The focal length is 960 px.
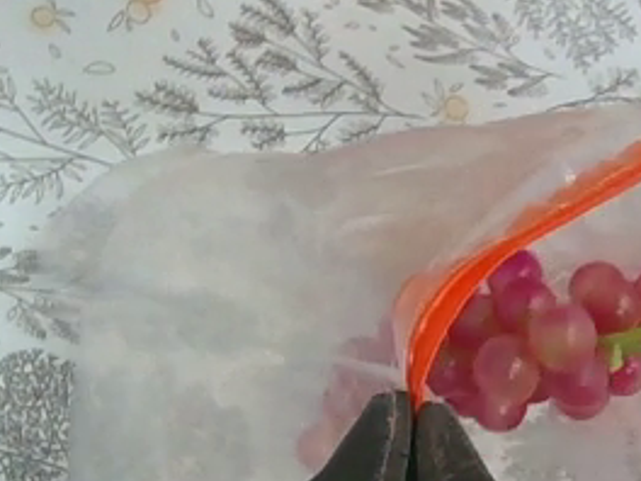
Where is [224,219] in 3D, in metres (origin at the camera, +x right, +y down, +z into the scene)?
(-0.038, -0.008, 0.396)

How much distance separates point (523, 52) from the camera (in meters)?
0.43

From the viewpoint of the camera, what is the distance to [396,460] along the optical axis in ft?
0.37

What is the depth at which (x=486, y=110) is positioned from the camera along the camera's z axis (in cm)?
42.6

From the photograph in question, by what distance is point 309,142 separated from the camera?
40.8cm

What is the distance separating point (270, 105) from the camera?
0.41 m

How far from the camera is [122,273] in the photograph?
38.5 cm

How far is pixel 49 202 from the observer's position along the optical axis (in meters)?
0.39

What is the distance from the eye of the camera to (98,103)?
0.40 meters

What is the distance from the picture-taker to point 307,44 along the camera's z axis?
1.361 feet

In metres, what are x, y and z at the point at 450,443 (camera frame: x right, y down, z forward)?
(0.017, 0.026, 0.118)

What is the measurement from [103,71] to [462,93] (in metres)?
0.15

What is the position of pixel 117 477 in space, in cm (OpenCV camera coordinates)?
(-7.7, 9.2, 37.2)
